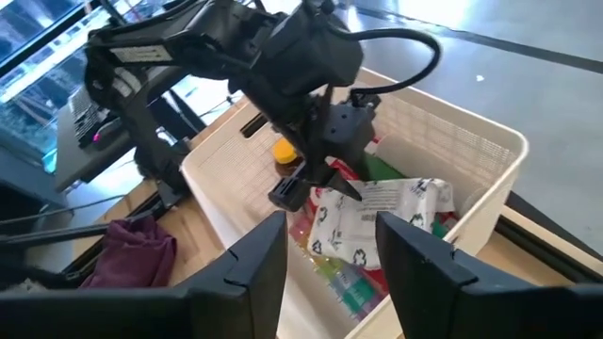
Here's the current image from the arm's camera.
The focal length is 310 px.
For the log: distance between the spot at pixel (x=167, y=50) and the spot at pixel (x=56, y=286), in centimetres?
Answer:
71.7 cm
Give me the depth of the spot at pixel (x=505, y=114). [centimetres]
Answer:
153.2 cm
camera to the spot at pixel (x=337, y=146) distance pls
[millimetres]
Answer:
321 mm
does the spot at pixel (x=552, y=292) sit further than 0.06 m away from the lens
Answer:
no
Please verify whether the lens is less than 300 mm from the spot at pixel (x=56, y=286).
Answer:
no
